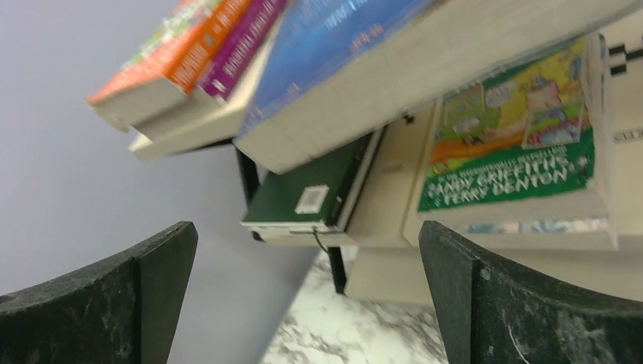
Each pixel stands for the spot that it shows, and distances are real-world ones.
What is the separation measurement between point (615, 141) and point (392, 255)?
38.7 centimetres

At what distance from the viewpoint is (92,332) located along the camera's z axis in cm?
8.0

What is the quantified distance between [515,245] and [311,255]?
1.875 ft

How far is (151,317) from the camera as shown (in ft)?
0.353

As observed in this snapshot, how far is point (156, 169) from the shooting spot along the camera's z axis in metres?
0.608

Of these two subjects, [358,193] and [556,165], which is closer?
[556,165]

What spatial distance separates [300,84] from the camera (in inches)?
5.62

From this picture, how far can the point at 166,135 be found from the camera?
34.6cm

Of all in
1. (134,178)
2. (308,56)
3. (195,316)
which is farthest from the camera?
(195,316)

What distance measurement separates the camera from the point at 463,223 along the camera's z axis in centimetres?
28.6

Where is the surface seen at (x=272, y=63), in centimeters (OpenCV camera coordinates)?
(-2.5, -6.0, 18.8)

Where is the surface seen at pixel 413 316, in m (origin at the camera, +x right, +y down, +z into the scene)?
(0.140, 0.204, 0.563)

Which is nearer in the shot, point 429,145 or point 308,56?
point 308,56

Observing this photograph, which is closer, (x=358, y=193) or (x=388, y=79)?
(x=388, y=79)

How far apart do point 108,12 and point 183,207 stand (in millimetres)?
320

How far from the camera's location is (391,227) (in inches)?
15.00

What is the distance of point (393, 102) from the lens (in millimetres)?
135

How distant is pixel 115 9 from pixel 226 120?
41.7 cm

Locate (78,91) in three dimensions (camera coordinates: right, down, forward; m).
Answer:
(-0.353, -0.132, 0.536)

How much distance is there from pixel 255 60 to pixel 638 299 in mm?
451

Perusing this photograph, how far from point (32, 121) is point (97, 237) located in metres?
0.186

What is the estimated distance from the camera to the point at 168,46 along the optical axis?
0.311m

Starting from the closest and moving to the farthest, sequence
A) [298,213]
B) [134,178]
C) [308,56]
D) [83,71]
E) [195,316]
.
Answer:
[308,56] < [298,213] < [83,71] < [134,178] < [195,316]
